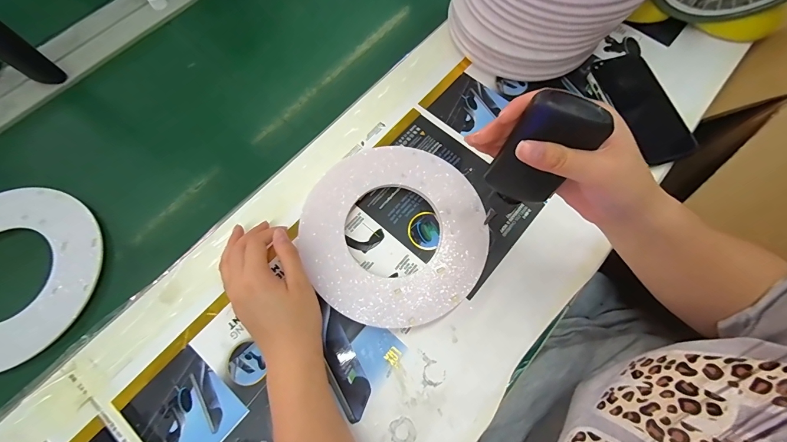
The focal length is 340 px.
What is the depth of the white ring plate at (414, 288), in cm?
35.6
